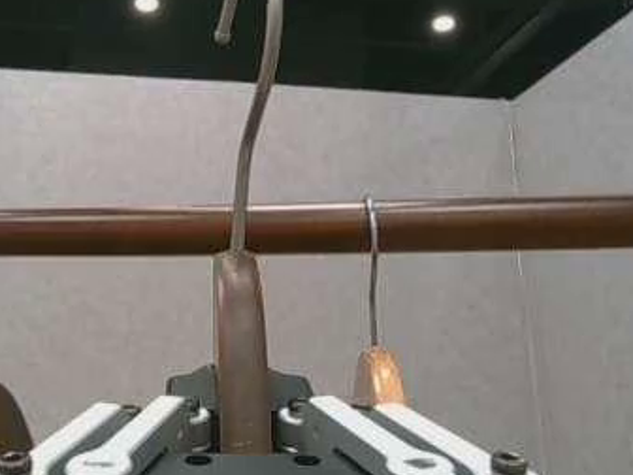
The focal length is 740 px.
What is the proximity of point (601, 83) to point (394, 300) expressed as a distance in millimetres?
713

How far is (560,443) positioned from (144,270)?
1.095 m

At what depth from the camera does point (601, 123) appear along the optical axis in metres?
1.783

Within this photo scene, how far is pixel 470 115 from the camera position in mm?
2190

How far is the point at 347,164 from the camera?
2070 mm

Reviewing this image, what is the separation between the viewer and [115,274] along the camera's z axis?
1.843 m

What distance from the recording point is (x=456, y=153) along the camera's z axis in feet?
7.083

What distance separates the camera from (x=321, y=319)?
192.0 cm

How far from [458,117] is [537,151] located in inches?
9.79

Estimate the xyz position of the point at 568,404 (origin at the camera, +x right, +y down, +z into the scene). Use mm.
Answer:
(585, 394, 1865)

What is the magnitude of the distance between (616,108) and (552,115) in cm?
25.8

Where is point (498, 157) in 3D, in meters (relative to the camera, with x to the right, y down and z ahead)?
(0.505, -0.229, 2.187)

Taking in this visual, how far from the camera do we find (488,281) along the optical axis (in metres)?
2.081

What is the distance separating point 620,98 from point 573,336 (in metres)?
0.555

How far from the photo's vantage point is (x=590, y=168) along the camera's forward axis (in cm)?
181.6

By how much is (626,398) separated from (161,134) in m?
1.256

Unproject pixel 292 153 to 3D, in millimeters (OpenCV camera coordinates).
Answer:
(-69, -231, 2037)

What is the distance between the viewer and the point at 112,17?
351.4cm
